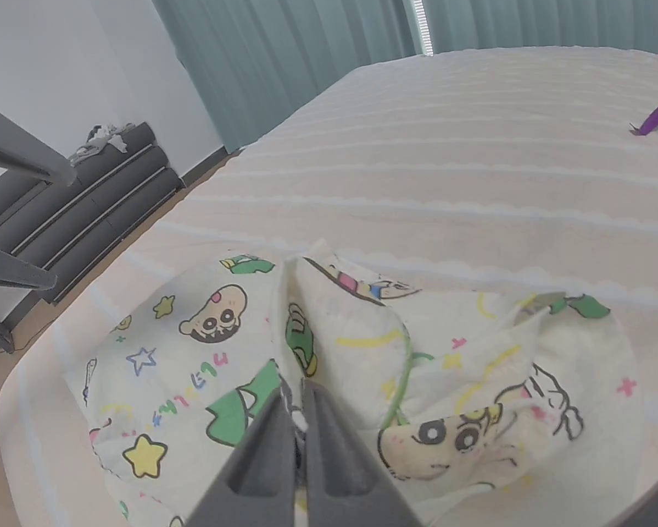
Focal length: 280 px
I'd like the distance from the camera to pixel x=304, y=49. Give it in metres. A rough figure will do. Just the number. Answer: 1.36
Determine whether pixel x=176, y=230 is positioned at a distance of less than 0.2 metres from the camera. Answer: No
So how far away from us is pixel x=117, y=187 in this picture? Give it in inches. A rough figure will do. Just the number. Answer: 55
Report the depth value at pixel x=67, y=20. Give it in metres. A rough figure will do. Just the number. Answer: 0.93
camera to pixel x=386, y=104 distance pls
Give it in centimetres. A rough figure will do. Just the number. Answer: 54
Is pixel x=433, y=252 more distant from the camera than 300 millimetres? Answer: No
